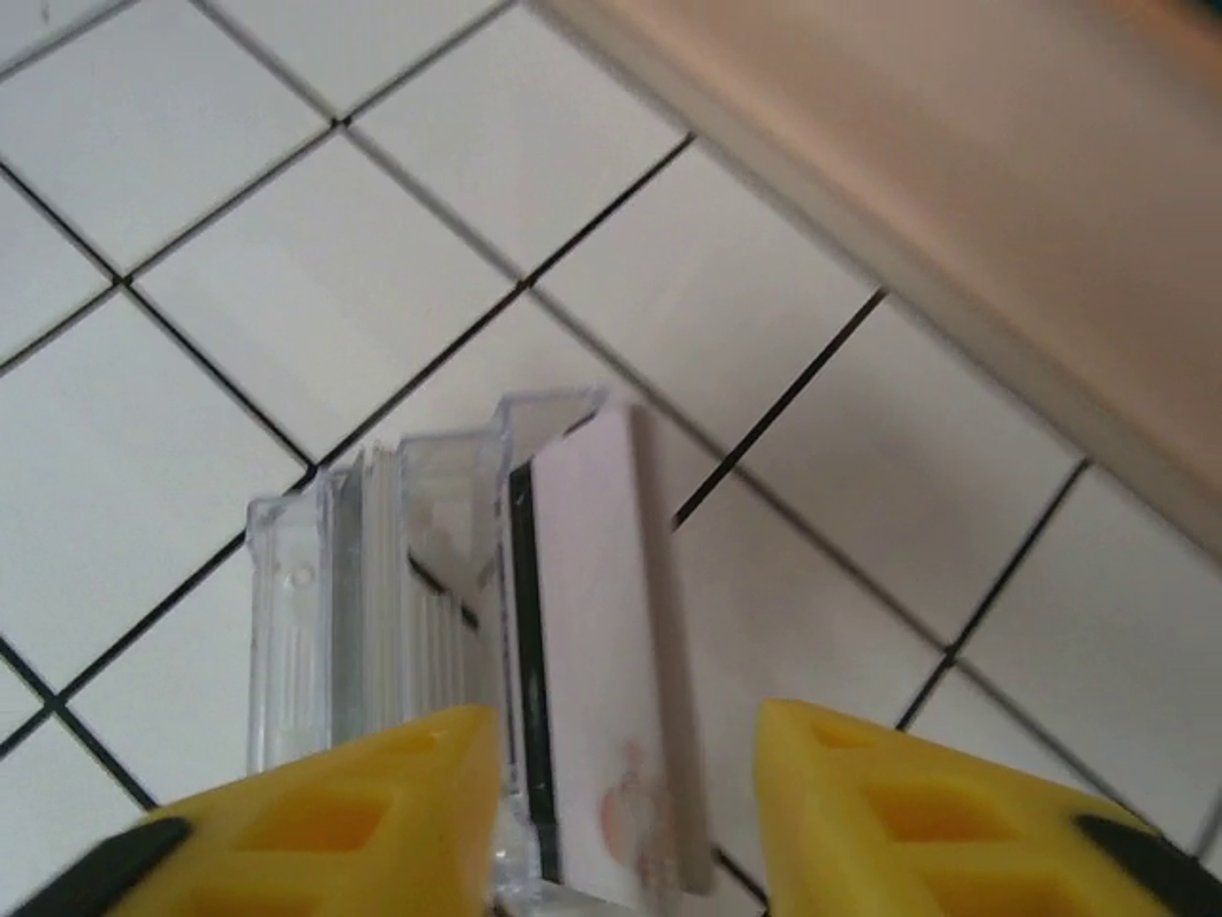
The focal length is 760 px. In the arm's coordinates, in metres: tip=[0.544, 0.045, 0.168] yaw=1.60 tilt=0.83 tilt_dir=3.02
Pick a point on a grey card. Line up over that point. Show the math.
Grey card: pixel (602, 612)
Where the gripper would land: (584, 744)
Gap right in the picture ≈ 0.003 m
Gap up in the picture ≈ 0.023 m
Picture right, in the arm's axes = (cos(yaw), sin(yaw)) = (cos(1.60), sin(1.60)) = (-0.029, 1.000)
Picture up, in the arm's axes = (-sin(yaw), cos(yaw)) = (-1.000, -0.029)
Move = gap right × picture right + gap up × picture up = 0.003 × (-0.029, 1.000) + 0.023 × (-1.000, -0.029) = (-0.023, 0.002) m
Goal = tip + move = (0.544, 0.045) + (-0.023, 0.002) = (0.521, 0.047) m
Length of the move = √((-0.023)² + 0.002²) = 0.023 m
Lined up to begin with (within 0.02 m)? 0.023 ≥ 0.02, so no
